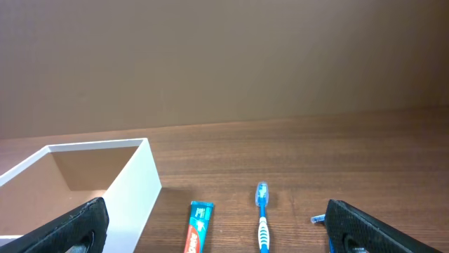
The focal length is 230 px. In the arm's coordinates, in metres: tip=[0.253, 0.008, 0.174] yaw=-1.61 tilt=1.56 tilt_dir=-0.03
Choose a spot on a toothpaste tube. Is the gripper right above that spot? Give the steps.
Toothpaste tube: pixel (201, 207)
Going straight down, the gripper lands: below the image
Gap right in the image ≈ -0.052 m
Gap up in the image ≈ 0.183 m
Image right, in the arm's axes = (cos(yaw), sin(yaw)) = (cos(-1.61), sin(-1.61)) = (-0.039, -0.999)
Image up, in the arm's axes = (-sin(yaw), cos(yaw)) = (0.999, -0.039)
Move = gap right × image right + gap up × image up = -0.052 × (-0.039, -0.999) + 0.183 × (0.999, -0.039) = (0.185, 0.045) m
Goal = tip + move = (0.253, 0.008) + (0.185, 0.045) = (0.438, 0.053) m
Distance to move = √(0.185² + 0.045²) = 0.190 m
Lined up (within 0.02 m)? 0.190 ≥ 0.02, so no
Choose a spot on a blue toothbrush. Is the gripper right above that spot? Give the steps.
Blue toothbrush: pixel (262, 186)
Going straight down, the gripper lands: below the image
Gap right in the image ≈ 0.042 m
Gap up in the image ≈ 0.204 m
Image right, in the arm's axes = (cos(yaw), sin(yaw)) = (cos(-1.61), sin(-1.61)) = (-0.039, -0.999)
Image up, in the arm's axes = (-sin(yaw), cos(yaw)) = (0.999, -0.039)
Move = gap right × image right + gap up × image up = 0.042 × (-0.039, -0.999) + 0.204 × (0.999, -0.039) = (0.202, -0.050) m
Goal = tip + move = (0.253, 0.008) + (0.202, -0.050) = (0.455, -0.042) m
Distance to move = √(0.202² + (-0.050)²) = 0.208 m
Lined up (within 0.02 m)? 0.208 ≥ 0.02, so no
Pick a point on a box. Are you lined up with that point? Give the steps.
Box: pixel (74, 172)
Going straight down, the gripper lands: below the image
Gap right in the image ≈ -0.282 m
Gap up in the image ≈ 0.253 m
Image right, in the arm's axes = (cos(yaw), sin(yaw)) = (cos(-1.61), sin(-1.61)) = (-0.039, -0.999)
Image up, in the arm's axes = (-sin(yaw), cos(yaw)) = (0.999, -0.039)
Move = gap right × image right + gap up × image up = -0.282 × (-0.039, -0.999) + 0.253 × (0.999, -0.039) = (0.264, 0.272) m
Goal = tip + move = (0.253, 0.008) + (0.264, 0.272) = (0.517, 0.280) m
Distance to move = √(0.264² + 0.272²) = 0.379 m
Lined up (within 0.02 m)? 0.379 ≥ 0.02, so no
